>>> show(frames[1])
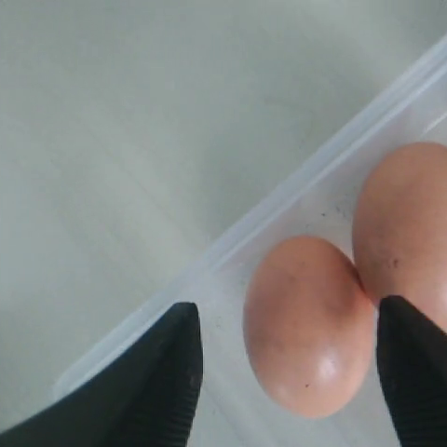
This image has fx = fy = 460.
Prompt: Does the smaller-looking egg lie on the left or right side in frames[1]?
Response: right

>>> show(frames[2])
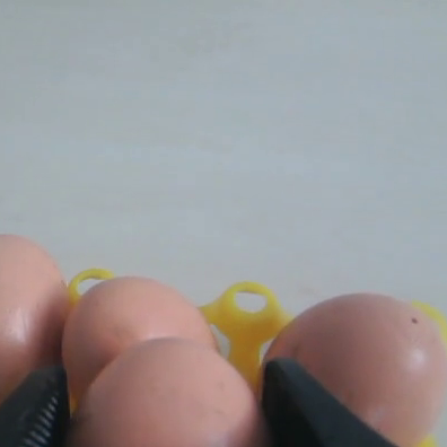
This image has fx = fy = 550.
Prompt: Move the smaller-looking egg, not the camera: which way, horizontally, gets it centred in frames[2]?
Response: right

